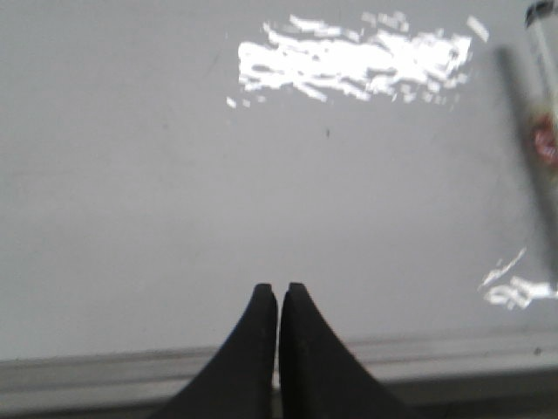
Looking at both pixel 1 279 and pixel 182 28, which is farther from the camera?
pixel 182 28

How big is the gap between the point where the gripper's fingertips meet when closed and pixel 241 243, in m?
0.082

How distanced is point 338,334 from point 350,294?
0.061ft

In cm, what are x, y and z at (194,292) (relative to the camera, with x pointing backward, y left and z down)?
(-18.8, 3.7, 4.4)

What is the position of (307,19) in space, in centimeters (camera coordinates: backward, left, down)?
(-22.2, -1.4, -8.8)

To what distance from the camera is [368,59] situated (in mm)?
224

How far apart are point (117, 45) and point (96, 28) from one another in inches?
0.49

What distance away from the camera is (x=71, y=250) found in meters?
0.183

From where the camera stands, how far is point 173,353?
7.10 inches

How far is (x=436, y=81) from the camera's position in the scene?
8.97 inches

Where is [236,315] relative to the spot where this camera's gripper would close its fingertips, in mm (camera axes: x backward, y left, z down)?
(-73, 18, 21)

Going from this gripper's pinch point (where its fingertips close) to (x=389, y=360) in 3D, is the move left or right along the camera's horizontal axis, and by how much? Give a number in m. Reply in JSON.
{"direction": "right", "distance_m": 0.049}

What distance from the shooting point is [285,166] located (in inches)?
8.10

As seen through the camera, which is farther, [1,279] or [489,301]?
[489,301]

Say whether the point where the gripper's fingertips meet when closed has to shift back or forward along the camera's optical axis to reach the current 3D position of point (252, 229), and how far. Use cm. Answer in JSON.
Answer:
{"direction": "forward", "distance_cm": 8.1}

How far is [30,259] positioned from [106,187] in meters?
0.042

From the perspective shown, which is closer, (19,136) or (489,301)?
(19,136)

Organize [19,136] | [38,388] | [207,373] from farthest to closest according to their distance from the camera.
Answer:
[19,136] > [38,388] > [207,373]

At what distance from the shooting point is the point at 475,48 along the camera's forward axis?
0.772 feet

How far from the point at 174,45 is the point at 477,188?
0.166 meters

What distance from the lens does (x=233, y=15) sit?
21.5 cm

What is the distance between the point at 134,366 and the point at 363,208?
12.1cm

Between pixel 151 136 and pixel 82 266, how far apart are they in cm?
6.4

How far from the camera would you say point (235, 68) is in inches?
8.29

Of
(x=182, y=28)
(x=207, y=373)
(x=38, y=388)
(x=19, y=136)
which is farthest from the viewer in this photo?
(x=182, y=28)

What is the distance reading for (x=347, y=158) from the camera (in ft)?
0.695

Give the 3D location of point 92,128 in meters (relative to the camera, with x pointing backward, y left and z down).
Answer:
(-0.194, 0.084, -0.028)
